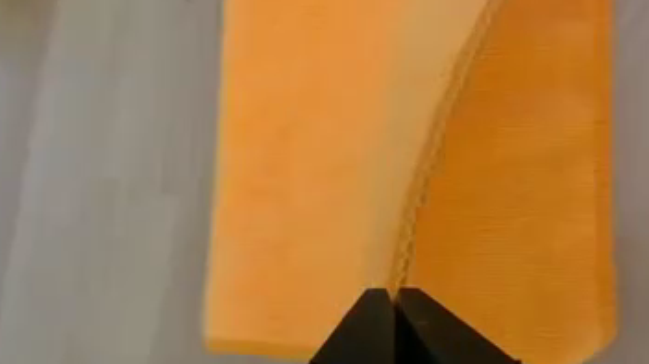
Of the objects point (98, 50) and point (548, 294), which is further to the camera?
point (98, 50)

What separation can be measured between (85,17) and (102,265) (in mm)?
116

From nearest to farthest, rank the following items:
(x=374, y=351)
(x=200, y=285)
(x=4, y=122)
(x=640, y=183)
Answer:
(x=374, y=351) < (x=640, y=183) < (x=200, y=285) < (x=4, y=122)

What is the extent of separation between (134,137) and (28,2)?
9.7 cm

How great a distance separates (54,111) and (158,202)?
0.075m

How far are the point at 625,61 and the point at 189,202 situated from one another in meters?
0.174

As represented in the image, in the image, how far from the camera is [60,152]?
28.4 centimetres

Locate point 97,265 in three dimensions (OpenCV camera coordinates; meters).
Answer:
(-0.103, 0.038, 0.270)

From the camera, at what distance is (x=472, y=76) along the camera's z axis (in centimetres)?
20.9

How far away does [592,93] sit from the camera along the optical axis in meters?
0.200

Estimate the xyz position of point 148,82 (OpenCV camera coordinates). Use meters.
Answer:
(-0.078, -0.044, 0.269)

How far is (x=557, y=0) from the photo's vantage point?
0.205m

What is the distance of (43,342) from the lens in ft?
0.909

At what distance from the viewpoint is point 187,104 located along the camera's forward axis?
26.0cm

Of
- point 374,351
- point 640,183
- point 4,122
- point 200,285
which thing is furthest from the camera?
point 4,122

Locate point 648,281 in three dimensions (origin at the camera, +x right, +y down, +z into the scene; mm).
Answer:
(104, 32, 189)

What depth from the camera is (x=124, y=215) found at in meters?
0.267

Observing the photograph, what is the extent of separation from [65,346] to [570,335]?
217 millimetres

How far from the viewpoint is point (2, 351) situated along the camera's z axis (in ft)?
0.938

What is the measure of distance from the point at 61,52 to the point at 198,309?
0.141 metres

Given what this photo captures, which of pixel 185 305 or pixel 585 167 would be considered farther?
pixel 185 305

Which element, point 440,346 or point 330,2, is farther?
point 330,2

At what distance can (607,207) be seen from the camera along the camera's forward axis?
196 mm
